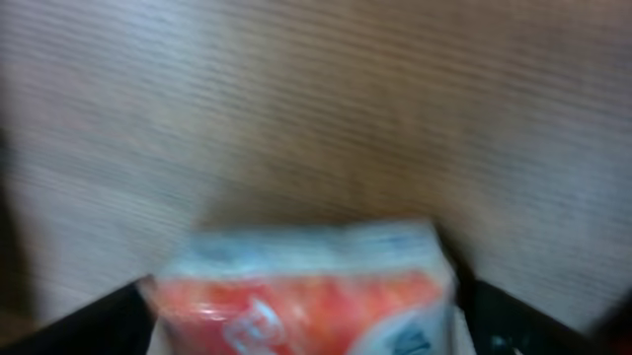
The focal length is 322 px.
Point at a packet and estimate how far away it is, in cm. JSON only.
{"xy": [301, 297], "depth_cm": 7.3}
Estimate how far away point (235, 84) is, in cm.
9.0
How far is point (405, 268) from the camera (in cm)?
7.6
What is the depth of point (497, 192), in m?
0.089
